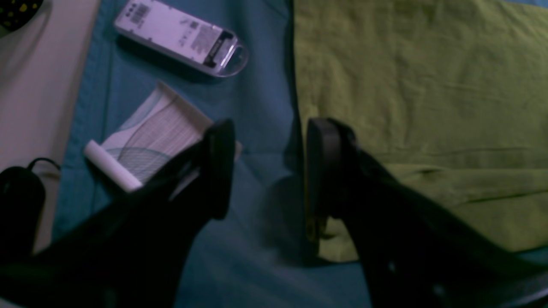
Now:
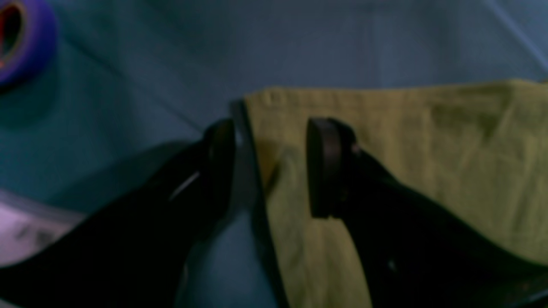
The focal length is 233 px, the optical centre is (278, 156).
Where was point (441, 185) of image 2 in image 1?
[402, 50]
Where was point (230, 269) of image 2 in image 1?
[268, 70]
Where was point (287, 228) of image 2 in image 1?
[304, 55]
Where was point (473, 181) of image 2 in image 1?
[425, 52]
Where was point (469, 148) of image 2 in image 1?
[421, 34]
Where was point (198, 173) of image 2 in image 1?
on the gripper
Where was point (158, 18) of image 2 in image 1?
out of view
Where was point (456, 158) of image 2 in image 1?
[413, 38]
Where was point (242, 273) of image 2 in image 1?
[274, 74]
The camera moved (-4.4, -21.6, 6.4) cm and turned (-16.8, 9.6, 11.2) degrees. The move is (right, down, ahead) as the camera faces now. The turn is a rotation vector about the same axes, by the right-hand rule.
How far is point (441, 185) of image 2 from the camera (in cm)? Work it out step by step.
In image 1: (402, 50)
Lens distortion: small
With the camera's turn undone = (402, 50) rotated by (16.8, -9.6, -11.2) degrees = (344, -59)
Disparity in y = -59 - 185 = -244 px
Pixels from centre = -59 - 156 = -215 px
Depth = (focal length * move down - pixels from centre * move ahead) / disparity = (233 * (-21.6) - (-215) * 6.4) / (-244) = (-5032.8 - (-1376)) / (-244) = -3656.8 / (-244) = 15.0 cm
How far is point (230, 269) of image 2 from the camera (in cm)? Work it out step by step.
In image 1: (268, 70)
Lens distortion: small
With the camera's turn undone = (268, 70) rotated by (16.8, -9.6, -11.2) degrees = (195, -15)
Disparity in y = -15 - 269 = -284 px
Pixels from centre = -15 - 156 = -171 px
Depth = (focal length * move down - pixels from centre * move ahead) / disparity = (233 * (-21.6) - (-171) * 6.4) / (-284) = (-5032.8 - (-1094.4)) / (-284) = -3938.4 / (-284) = 13.9 cm
